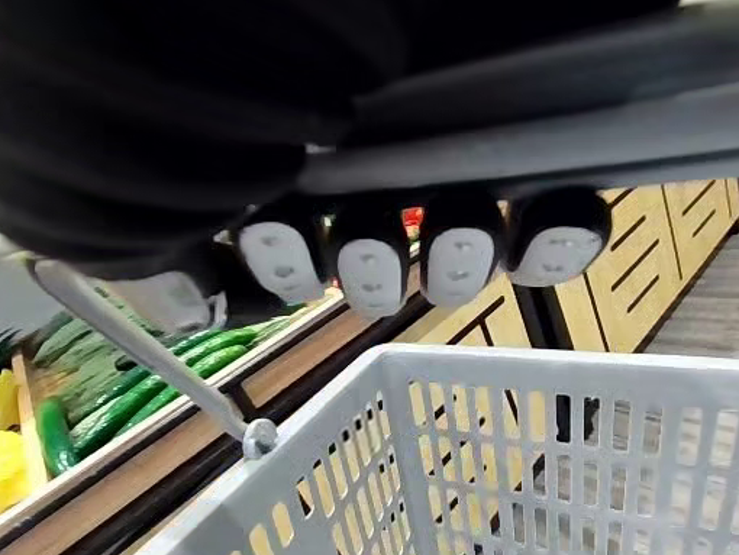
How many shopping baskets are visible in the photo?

One basket.

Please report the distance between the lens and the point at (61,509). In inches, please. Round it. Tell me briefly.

Around 16 inches.

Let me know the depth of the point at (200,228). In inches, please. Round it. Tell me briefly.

Roughly 3 inches.

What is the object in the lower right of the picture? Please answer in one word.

Basket

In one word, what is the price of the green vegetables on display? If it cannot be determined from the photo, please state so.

Unknown

